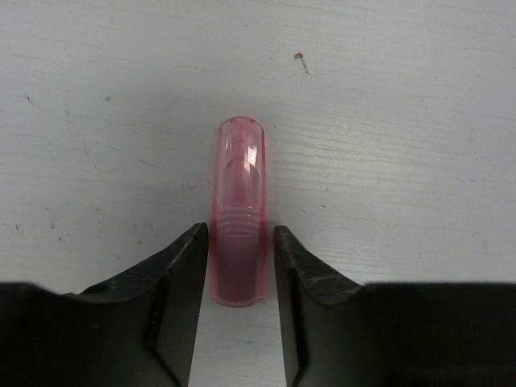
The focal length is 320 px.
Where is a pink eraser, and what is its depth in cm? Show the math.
Location: (239, 230)
Edge pixels: (238, 117), (238, 306)
Size in the image = 306 - 117 = 189 px
Actual size ~ 8.6 cm
Depth = focal length * actual size / size in the image = 320 * 8.6 / 189 = 14.6 cm
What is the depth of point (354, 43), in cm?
13.9
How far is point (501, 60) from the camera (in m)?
0.139
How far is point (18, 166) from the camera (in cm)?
14.8
